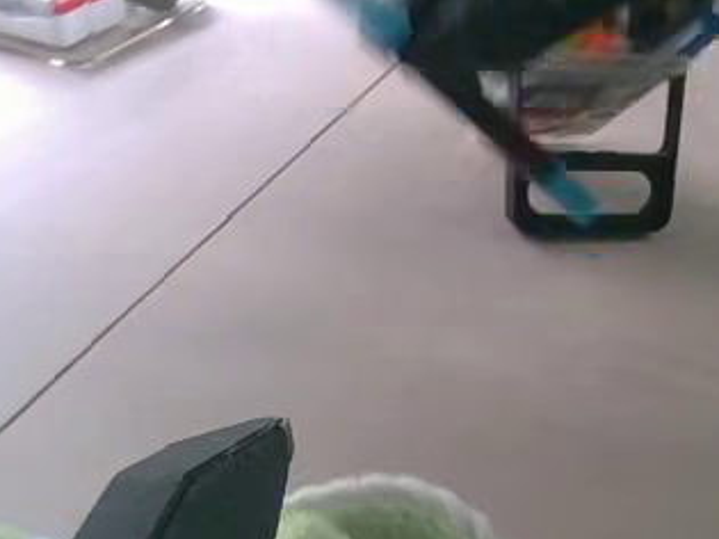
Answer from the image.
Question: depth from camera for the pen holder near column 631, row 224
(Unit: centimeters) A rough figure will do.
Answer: 39 cm

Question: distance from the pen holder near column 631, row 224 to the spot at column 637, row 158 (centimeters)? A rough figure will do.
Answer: 3 cm

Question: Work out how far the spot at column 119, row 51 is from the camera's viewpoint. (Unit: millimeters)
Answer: 521 mm

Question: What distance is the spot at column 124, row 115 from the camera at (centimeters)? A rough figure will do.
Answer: 45 cm

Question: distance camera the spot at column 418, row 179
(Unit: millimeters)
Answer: 418 mm

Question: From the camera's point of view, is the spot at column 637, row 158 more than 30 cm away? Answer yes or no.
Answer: yes

